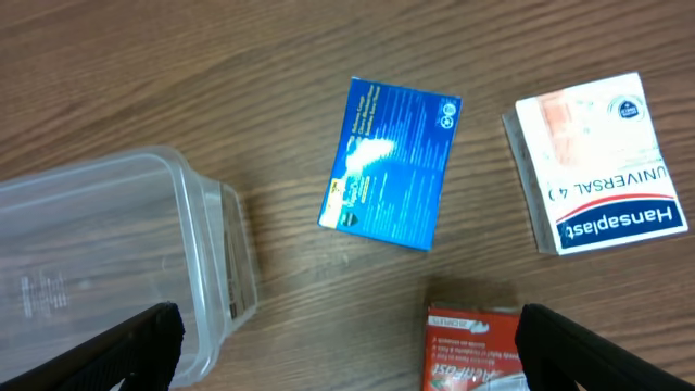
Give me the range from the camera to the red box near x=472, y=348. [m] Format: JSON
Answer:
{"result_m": 0.23}
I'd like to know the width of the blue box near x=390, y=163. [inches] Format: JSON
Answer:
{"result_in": 3}
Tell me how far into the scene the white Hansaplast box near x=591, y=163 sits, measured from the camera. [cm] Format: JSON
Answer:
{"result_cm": 23}
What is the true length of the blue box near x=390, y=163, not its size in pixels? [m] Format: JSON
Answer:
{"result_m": 0.11}
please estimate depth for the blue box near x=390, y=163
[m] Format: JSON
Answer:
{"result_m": 0.25}
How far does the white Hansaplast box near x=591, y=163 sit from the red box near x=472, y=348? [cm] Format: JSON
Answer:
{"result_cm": 14}
